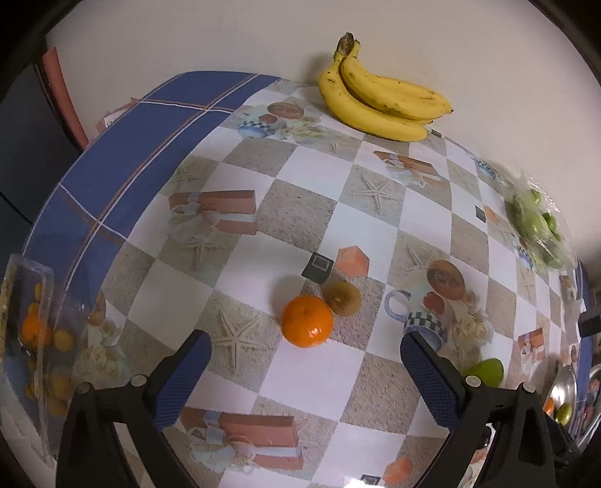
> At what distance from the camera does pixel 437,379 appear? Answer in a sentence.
In camera coordinates, pixel 437,379 has a depth of 70 mm.
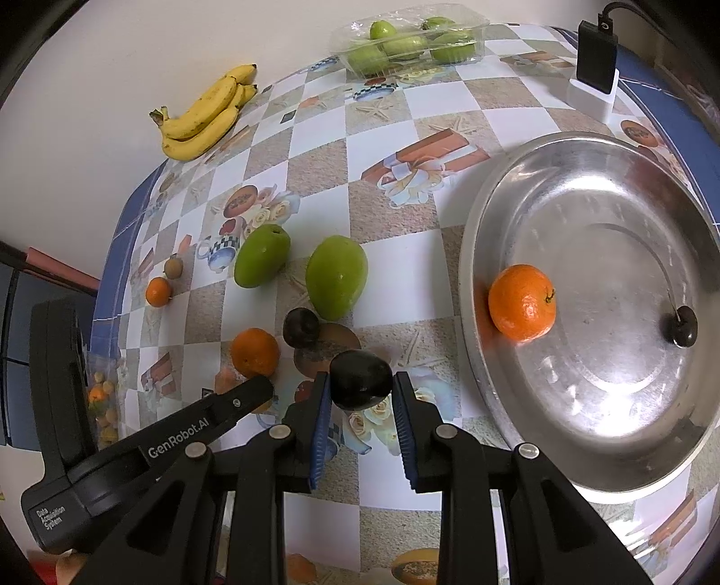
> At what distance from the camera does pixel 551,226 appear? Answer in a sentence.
In camera coordinates, pixel 551,226 has a depth of 146 mm.
